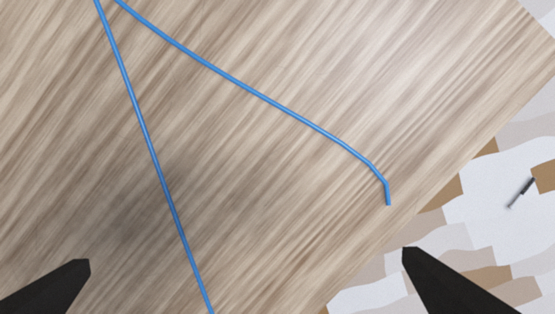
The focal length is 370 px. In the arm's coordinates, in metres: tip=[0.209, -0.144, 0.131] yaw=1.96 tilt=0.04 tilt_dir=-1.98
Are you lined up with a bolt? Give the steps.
Bolt: at (521, 193)
Spot straight below the gripper: (264, 168)
Offset right in the picture ~ 0.181 m
Offset up in the picture ~ -0.021 m
Picture right, in the arm's axes = (cos(yaw), sin(yaw)) = (cos(1.96), sin(1.96)) = (-0.379, 0.925)
Picture up, in the arm's axes = (-sin(yaw), cos(yaw)) = (-0.925, -0.379)
Move = offset right * picture right + offset up * picture up = 0.181 * (-0.379, 0.925) + (-0.021) * (-0.925, -0.379) = (-0.049, 0.175) m
New position = tip + move = (0.209, -0.144) + (-0.049, 0.175) = (0.160, 0.031) m
Distance to move = sqrt((-0.049)**2 + 0.175**2) = 0.182 m
Lined up (within 0.02 m)? 0.182 >= 0.02, so no
